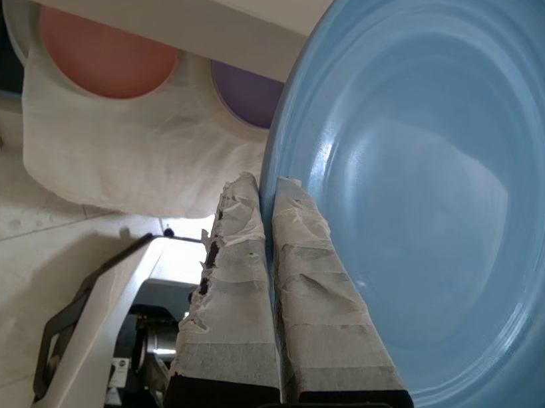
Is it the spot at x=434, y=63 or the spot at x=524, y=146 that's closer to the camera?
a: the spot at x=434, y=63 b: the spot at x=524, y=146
a

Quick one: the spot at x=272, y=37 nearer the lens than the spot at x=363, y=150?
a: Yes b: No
b

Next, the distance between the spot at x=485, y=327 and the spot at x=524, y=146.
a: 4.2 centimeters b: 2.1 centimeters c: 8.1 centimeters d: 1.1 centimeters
c

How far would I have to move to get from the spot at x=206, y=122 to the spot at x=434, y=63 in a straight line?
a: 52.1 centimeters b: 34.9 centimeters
a

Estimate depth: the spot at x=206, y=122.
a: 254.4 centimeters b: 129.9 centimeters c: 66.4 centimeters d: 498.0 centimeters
c

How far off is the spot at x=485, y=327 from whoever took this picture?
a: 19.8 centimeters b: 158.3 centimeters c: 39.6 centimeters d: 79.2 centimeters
a

